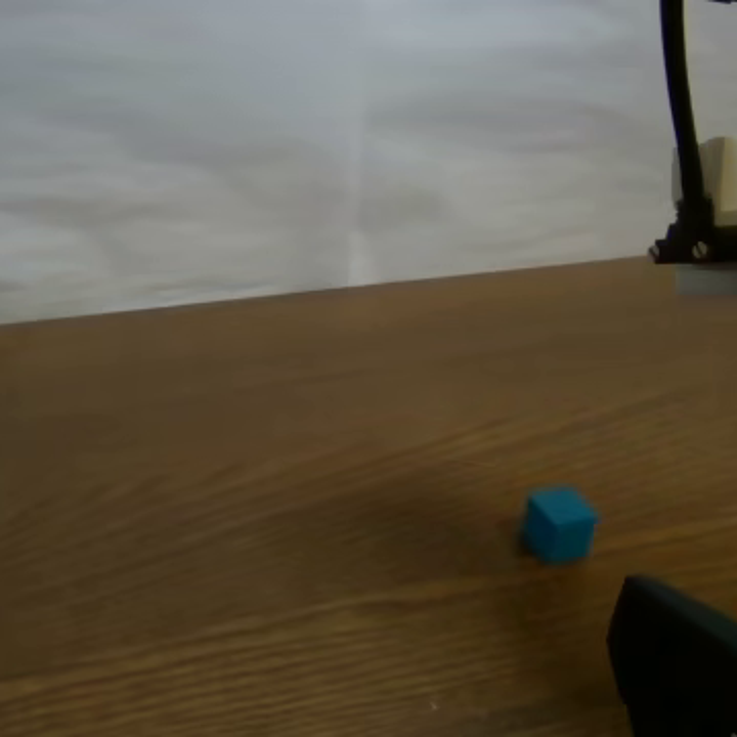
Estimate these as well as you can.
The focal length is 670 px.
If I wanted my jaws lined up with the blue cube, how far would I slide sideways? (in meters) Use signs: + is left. -0.129
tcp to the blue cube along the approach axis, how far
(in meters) 0.208
